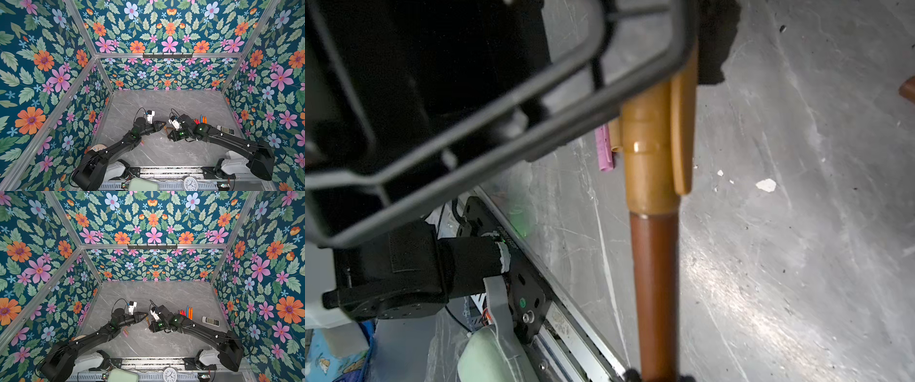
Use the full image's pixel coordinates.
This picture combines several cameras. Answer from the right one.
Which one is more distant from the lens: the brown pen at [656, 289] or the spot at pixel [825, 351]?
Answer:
spot at pixel [825, 351]
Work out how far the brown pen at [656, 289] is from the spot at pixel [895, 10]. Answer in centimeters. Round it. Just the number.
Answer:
21
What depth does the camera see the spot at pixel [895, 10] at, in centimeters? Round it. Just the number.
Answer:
17
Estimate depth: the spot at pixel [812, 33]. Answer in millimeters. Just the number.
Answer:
199
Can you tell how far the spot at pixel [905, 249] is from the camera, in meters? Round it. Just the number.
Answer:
0.16
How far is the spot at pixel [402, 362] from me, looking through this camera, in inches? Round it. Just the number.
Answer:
24
